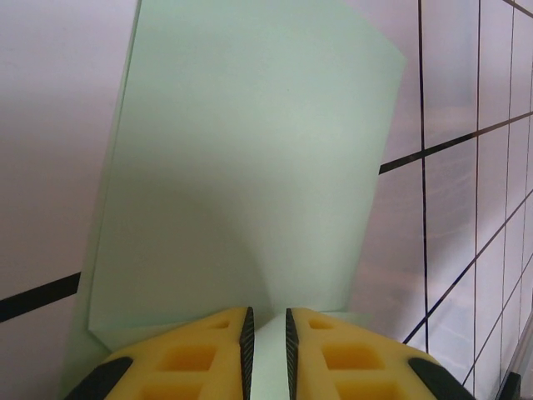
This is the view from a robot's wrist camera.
Determine the axial distance between the fingertips and the paper at column 252, row 131. In cm, please.

2.6 cm

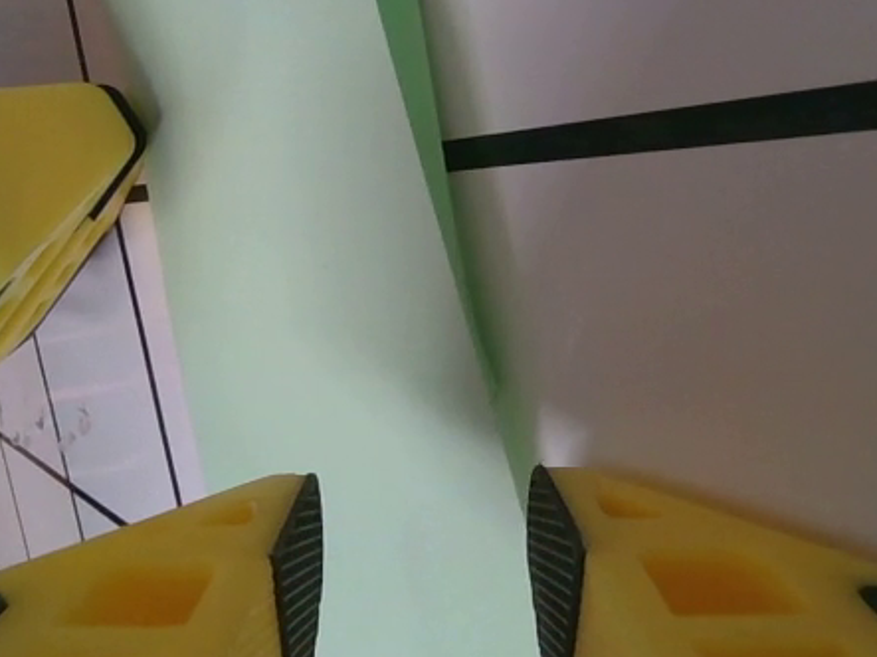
Determine the axial distance between the fingertips and the green paper at column 333, row 363. In cm, please.

3.8 cm

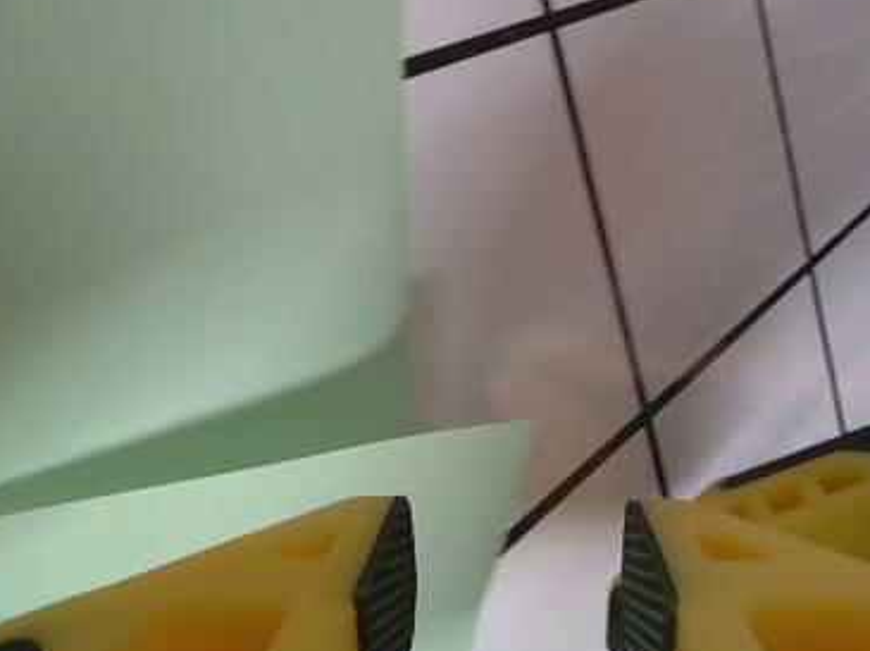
Determine the axial distance between the fingertips and the paper at column 84, row 101. In cm, please.

6.1 cm

